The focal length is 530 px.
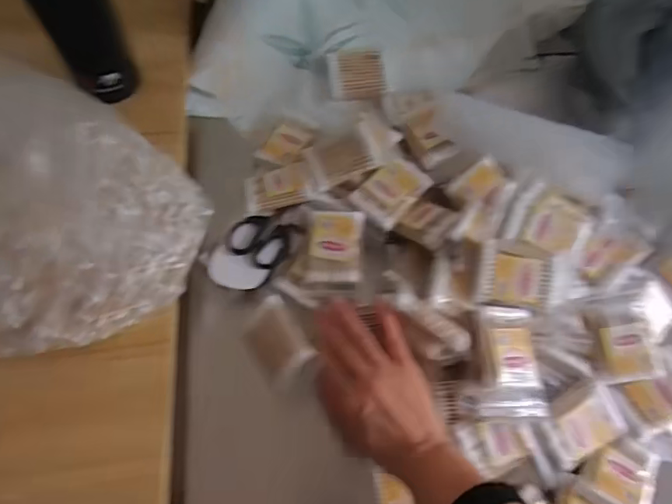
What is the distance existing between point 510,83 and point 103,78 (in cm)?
47.6

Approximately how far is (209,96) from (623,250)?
1.595ft

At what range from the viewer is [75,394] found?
477 millimetres

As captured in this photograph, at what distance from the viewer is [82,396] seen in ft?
1.58

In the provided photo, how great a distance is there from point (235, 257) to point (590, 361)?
34.9 centimetres

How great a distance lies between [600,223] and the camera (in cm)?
52.3

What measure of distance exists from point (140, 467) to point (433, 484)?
29.1 cm

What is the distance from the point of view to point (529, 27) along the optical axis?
0.63 m

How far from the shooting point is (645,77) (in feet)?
1.80

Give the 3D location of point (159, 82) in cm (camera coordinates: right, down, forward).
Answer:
(-19.3, -18.7, 58.5)

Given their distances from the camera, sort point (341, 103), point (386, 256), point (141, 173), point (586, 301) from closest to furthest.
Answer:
point (141, 173), point (586, 301), point (386, 256), point (341, 103)

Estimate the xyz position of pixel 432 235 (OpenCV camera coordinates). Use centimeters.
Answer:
(9.2, -1.6, 50.8)

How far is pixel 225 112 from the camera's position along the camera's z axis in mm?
624

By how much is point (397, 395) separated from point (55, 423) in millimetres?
296

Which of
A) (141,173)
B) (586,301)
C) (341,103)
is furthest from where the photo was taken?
(341,103)

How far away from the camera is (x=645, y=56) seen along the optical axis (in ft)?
1.79

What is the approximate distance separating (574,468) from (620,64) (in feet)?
1.33

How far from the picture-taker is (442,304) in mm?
468

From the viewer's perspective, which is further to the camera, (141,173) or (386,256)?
(386,256)

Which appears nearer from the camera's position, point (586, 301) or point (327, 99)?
point (586, 301)

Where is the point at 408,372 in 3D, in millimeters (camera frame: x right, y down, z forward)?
(61, 102, 450)

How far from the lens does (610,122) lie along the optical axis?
0.57m

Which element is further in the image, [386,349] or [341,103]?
[341,103]
